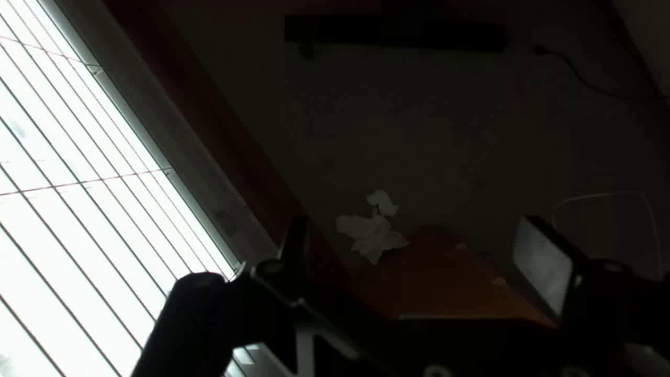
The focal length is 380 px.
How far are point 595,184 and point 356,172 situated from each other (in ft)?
2.687

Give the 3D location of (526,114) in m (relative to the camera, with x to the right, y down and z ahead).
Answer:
(0.633, -0.254, 1.289)

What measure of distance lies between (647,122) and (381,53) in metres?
0.906

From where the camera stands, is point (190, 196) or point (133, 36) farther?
point (133, 36)

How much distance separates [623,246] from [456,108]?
75.9 centimetres

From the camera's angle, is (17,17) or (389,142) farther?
(389,142)

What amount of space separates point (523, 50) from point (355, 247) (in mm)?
869

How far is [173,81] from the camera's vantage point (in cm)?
134.4

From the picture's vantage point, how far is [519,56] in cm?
125.8

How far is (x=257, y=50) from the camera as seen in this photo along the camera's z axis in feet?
4.312

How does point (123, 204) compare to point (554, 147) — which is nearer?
point (123, 204)

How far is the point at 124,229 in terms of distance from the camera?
0.522 metres

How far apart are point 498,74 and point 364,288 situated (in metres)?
0.837

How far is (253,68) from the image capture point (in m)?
1.324

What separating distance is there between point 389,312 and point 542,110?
84.4 centimetres

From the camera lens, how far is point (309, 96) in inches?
52.29

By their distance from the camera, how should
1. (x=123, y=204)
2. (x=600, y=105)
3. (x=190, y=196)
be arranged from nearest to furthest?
1. (x=123, y=204)
2. (x=190, y=196)
3. (x=600, y=105)

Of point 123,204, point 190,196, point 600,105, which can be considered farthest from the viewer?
point 600,105

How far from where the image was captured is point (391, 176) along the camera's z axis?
53.25 inches

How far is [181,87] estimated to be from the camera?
134.7 centimetres

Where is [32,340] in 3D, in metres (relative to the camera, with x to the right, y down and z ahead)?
(-0.263, 0.130, 0.331)

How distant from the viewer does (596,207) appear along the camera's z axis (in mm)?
1319

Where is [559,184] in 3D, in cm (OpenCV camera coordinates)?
(76.2, -2.1, 132.2)
